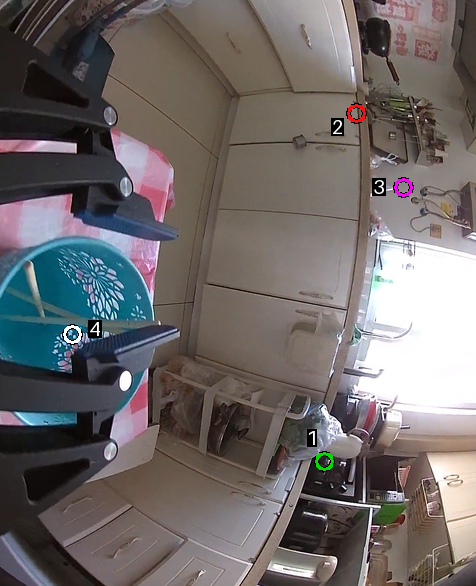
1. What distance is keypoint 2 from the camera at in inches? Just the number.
32.8
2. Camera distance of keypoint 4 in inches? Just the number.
8.0
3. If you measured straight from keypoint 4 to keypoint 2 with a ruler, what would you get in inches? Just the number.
51.8
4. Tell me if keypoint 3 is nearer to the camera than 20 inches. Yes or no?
no
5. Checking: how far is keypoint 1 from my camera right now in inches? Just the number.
43.1
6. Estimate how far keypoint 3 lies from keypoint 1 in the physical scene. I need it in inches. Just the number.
68.1
